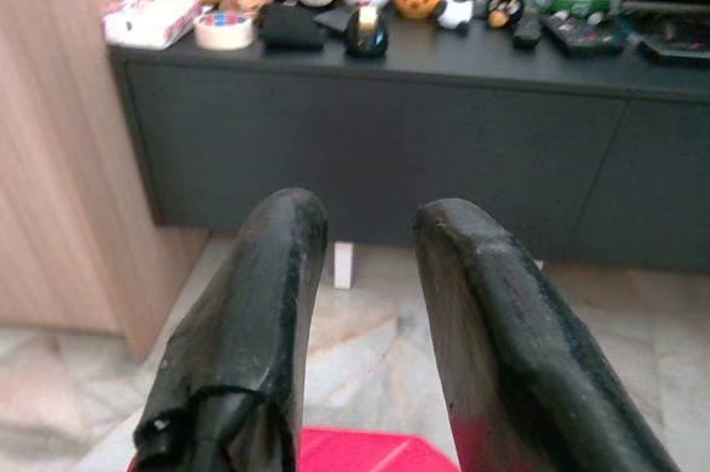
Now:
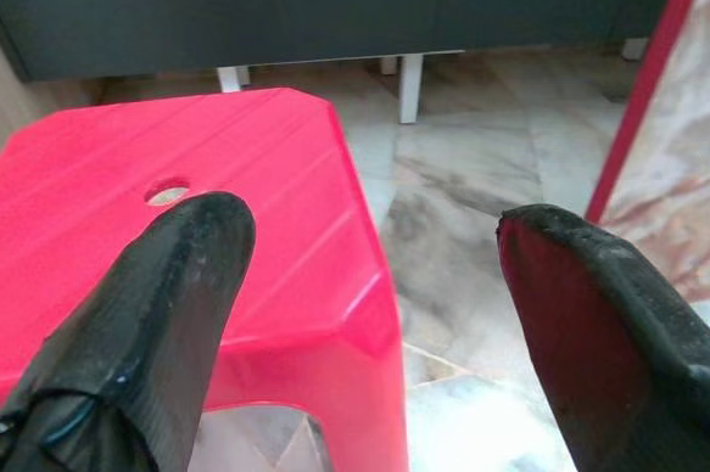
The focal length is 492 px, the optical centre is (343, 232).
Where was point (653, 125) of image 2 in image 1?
out of view
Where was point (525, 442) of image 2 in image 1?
out of view
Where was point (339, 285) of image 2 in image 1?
out of view
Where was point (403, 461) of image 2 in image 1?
out of view
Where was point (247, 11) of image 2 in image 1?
[377, 205]
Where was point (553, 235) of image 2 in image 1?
on the gripper
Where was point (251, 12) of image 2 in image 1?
[381, 207]
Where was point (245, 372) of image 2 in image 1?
out of view
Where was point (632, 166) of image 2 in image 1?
out of view
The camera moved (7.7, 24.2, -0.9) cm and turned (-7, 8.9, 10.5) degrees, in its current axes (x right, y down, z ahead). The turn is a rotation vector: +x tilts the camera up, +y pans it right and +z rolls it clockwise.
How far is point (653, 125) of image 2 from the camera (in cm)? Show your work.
Match in image 1: out of view, so can't triangulate
Depth ≈ 34.1 cm
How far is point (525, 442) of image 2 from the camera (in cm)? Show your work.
Match in image 1: out of view, so can't triangulate
Depth ≈ 65.1 cm
